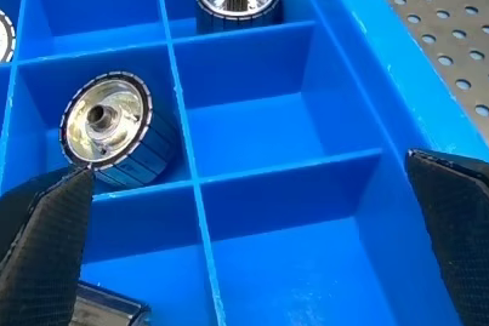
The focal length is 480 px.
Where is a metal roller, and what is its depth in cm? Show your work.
Location: (113, 131)
Endpoints: (78, 92), (159, 174)
Size in pixels = sqrt((159 - 78)**2 + (174 - 92)**2) = 115 px
Physical size ~ 3.8 cm
Distance from the camera = focal length * physical size / size in pixels = 480 * 3.8 / 115 = 15.9 cm
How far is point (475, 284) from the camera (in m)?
0.08
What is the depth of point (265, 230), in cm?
14.5
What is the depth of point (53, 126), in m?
0.17
